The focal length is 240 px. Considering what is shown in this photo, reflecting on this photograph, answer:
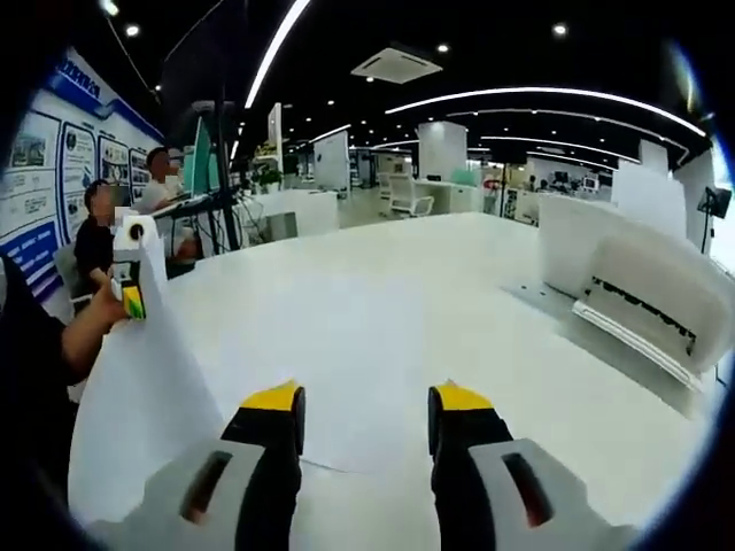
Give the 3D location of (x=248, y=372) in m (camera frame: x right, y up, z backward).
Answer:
(-0.106, -0.084, -0.188)

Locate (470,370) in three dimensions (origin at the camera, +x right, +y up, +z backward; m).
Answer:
(0.090, -0.079, -0.186)

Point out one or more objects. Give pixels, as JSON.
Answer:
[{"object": "white printer", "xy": [626, 287]}]

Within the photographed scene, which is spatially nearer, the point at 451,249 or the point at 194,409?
the point at 194,409

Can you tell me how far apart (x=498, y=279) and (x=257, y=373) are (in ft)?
1.15

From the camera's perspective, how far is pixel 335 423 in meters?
0.15

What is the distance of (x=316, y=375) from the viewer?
0.622ft

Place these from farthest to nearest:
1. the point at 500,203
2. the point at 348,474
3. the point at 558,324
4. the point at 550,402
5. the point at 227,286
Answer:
the point at 500,203, the point at 227,286, the point at 558,324, the point at 550,402, the point at 348,474

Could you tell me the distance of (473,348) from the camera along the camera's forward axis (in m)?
0.21

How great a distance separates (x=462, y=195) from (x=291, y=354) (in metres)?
3.50

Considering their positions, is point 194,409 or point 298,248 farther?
point 298,248

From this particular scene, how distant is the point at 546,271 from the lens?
0.30 meters

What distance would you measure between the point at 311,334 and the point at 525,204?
5013 mm

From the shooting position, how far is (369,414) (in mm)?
154

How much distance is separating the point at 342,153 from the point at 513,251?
7.346ft

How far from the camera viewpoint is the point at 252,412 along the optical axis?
7.6cm

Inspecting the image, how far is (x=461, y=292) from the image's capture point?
31.2 cm

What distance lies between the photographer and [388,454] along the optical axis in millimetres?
124
